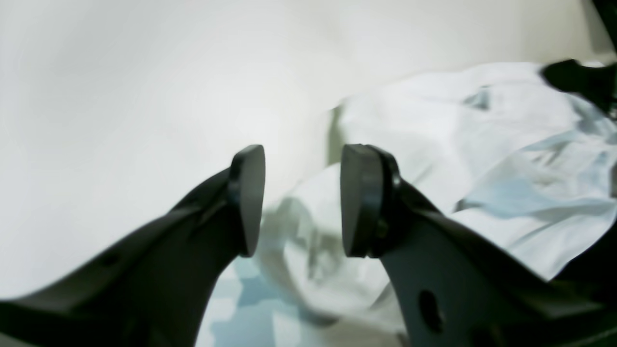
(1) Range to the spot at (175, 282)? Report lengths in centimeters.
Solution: 7
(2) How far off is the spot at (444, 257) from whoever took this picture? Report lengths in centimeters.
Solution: 6
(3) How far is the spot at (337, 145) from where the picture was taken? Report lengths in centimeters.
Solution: 23
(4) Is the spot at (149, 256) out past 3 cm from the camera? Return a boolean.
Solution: True
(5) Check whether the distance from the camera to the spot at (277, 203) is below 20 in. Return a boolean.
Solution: True
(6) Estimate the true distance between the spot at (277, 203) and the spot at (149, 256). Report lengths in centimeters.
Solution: 15
